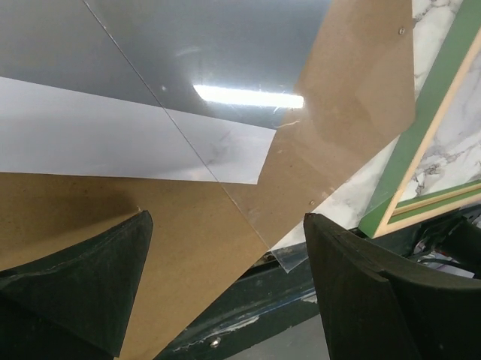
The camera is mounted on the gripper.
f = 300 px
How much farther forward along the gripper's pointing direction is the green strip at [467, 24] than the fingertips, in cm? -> Around 14.3 cm forward.
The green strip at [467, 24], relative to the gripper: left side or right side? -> Easy: right.
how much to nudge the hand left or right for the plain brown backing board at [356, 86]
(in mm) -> About 83 mm to the right.
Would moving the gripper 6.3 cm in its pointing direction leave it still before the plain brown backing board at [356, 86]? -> Yes
